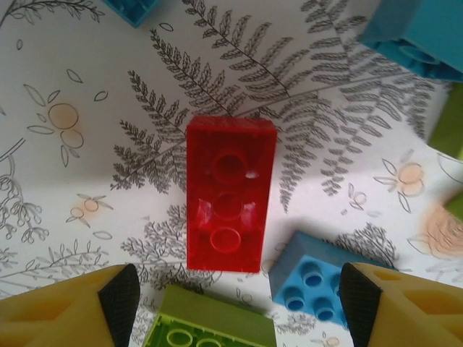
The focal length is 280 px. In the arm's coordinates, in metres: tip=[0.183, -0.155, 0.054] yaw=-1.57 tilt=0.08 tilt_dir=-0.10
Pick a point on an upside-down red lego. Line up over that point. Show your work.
Upside-down red lego: pixel (230, 194)
Spot straight below the gripper: (238, 235)
Error right in the image ≈ -0.003 m
Error up in the image ≈ 0.019 m
Image right, in the arm's axes = (cos(yaw), sin(yaw)) = (cos(-1.57), sin(-1.57)) = (0.001, -1.000)
Image up, in the arm's axes = (-sin(yaw), cos(yaw)) = (1.000, 0.001)
Move = error right * image right + error up * image up = -0.003 * (0.001, -1.000) + 0.019 * (1.000, 0.001) = (0.019, 0.003) m
New position = tip + move = (0.183, -0.155) + (0.019, 0.003) = (0.202, -0.152) m
Length of the move = sqrt(0.019^2 + 0.003^2) = 0.019 m
Lined up already (within 0.02 m)? 0.019 < 0.02, so yes
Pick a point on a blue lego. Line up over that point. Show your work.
Blue lego: pixel (318, 275)
Spot straight below the gripper: (238, 235)
Error right in the image ≈ 0.035 m
Error up in the image ≈ -0.020 m
Image right, in the arm's axes = (cos(yaw), sin(yaw)) = (cos(-1.57), sin(-1.57)) = (0.001, -1.000)
Image up, in the arm's axes = (-sin(yaw), cos(yaw)) = (1.000, 0.001)
Move = error right * image right + error up * image up = 0.035 * (0.001, -1.000) + (-0.020) * (1.000, 0.001) = (-0.020, -0.035) m
New position = tip + move = (0.183, -0.155) + (-0.020, -0.035) = (0.163, -0.190) m
Length of the move = sqrt((-0.020)^2 + (-0.035)^2) = 0.040 m
Lined up already (within 0.02 m)? 0.040 >= 0.02, so no
